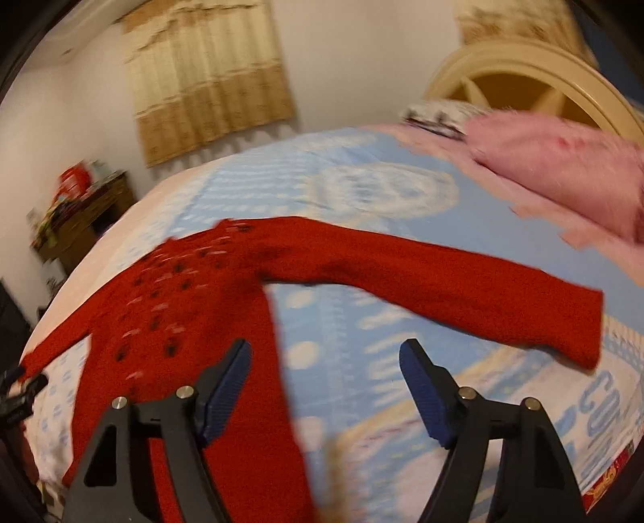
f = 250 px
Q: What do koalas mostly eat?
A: Eucalyptus leaves
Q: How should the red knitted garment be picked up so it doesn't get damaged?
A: Gently, without pulling the knit
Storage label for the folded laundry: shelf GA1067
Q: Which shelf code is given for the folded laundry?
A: The folded laundry goes on shelf GA1067.
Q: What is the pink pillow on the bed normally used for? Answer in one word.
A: Sleeping
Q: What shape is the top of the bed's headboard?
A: The top of the headboard is a rounded arch.
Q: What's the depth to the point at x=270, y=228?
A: 39.6 cm or so.
